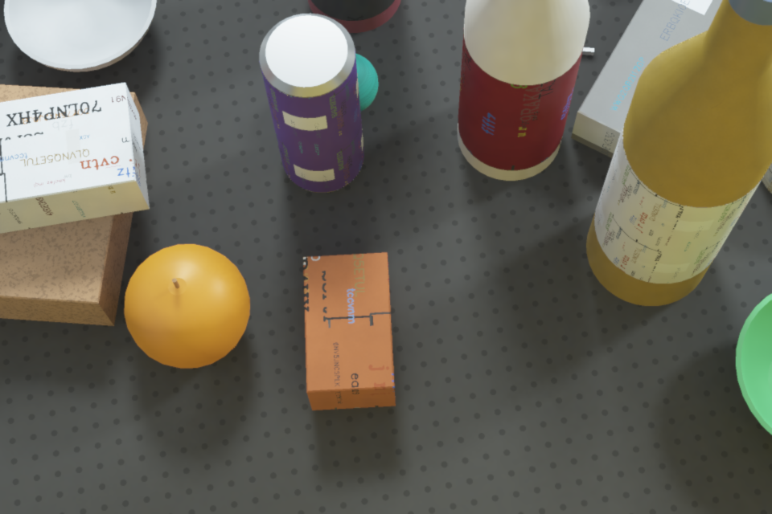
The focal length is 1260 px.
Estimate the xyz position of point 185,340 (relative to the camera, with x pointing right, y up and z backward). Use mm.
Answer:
(-113, -48, -715)

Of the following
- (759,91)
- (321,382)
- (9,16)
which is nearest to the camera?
(759,91)

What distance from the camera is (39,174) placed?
724 mm

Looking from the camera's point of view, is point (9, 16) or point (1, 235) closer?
point (1, 235)

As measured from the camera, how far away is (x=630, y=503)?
28.78 inches

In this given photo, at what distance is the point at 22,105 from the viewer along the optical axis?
74.1 cm

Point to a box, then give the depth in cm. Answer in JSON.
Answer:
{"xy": [348, 332], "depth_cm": 72.9}

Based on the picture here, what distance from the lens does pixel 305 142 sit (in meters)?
0.738

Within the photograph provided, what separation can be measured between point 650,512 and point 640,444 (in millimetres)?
40

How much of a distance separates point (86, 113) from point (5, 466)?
0.702ft

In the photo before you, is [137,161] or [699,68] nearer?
[699,68]

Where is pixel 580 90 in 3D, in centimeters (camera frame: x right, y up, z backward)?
(12.8, 11.0, -83.1)

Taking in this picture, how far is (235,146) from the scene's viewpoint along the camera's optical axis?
32.34 inches

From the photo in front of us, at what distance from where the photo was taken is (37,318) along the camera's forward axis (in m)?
0.775

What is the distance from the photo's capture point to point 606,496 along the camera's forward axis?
0.733 meters

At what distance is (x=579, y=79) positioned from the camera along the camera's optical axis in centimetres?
83.4

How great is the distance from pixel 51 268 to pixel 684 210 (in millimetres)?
367

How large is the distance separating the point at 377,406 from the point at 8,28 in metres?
0.346
